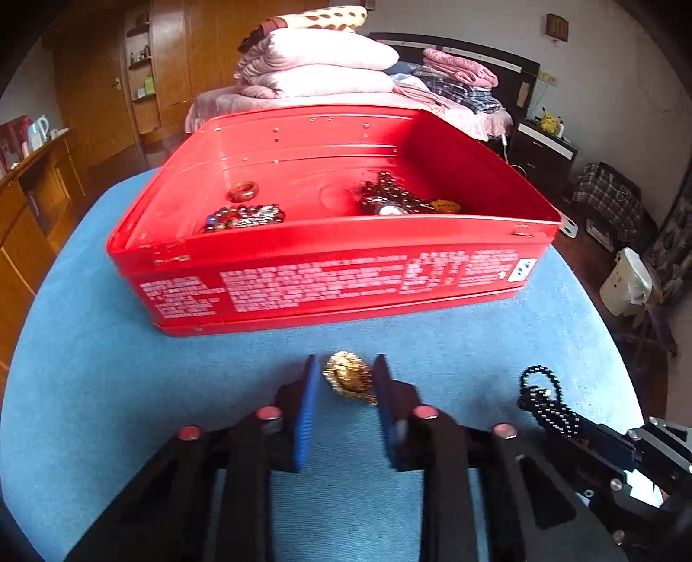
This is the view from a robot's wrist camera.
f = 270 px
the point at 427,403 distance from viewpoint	117 mm
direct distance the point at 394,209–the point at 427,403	136 mm
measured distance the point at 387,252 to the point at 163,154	3186 mm
